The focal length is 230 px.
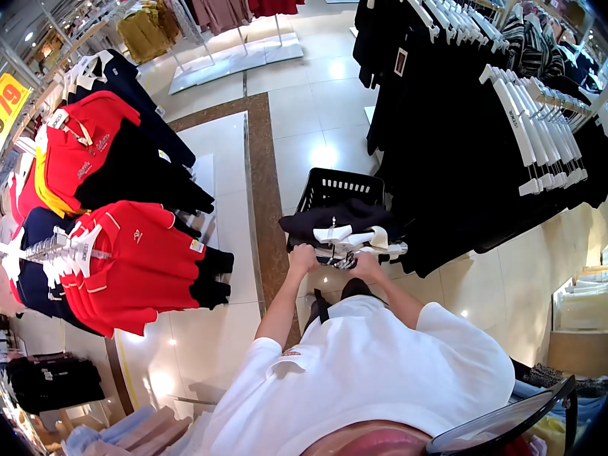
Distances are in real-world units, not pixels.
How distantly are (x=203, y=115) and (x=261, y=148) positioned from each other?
0.741 m

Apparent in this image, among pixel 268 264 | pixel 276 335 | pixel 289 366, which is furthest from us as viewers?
pixel 268 264

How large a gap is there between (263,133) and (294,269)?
1459mm

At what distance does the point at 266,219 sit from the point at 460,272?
1.468 meters

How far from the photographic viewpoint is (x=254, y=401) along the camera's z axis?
24.9cm

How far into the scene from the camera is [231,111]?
178.8 centimetres

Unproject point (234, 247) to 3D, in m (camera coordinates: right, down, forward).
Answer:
(-0.468, 0.137, 1.537)

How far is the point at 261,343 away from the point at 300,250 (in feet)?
1.040

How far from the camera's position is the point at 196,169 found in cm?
170.3

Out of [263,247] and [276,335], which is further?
[263,247]

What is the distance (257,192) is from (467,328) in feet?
5.050

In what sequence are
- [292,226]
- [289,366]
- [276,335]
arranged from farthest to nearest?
[292,226]
[276,335]
[289,366]

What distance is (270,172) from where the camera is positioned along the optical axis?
165.0 cm

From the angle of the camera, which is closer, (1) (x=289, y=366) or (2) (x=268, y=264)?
(1) (x=289, y=366)

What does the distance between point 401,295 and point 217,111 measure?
203.7cm

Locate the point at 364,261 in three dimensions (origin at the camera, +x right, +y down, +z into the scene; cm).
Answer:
(17.2, 9.6, 64.8)

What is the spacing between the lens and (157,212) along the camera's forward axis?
717mm

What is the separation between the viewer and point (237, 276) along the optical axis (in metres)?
1.496

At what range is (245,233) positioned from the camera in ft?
5.073

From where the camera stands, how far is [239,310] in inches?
56.46

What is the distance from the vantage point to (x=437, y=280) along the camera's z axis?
1366 mm

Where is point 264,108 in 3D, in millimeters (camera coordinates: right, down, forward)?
(-334, -1017, 1786)
